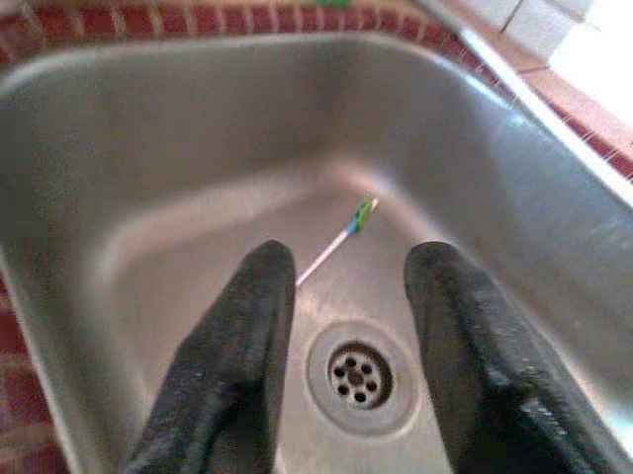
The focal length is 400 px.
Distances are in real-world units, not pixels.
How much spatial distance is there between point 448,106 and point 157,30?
0.217 metres

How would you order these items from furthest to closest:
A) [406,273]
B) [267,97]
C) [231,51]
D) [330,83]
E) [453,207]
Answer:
[453,207], [330,83], [267,97], [231,51], [406,273]

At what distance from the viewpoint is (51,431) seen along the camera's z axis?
0.093 metres

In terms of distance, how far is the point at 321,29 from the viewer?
0.276 m

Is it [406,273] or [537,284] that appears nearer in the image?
[406,273]

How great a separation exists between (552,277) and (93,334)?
0.325 m

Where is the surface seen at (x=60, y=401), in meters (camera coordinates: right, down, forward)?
(-0.067, 0.044, 0.101)

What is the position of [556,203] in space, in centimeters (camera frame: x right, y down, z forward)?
(16.9, -1.9, 28.1)

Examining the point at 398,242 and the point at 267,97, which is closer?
the point at 267,97

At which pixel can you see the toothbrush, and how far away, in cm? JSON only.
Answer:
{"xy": [337, 241], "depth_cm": 35.4}

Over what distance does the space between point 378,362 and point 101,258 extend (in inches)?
8.45

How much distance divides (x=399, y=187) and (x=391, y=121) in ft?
0.209

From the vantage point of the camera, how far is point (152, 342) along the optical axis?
0.856ft

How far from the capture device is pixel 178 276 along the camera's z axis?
11.32 inches

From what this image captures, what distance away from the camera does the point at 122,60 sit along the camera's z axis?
0.207 meters

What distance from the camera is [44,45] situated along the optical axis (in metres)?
0.179

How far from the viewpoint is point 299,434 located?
0.836ft

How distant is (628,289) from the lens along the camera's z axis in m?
0.263
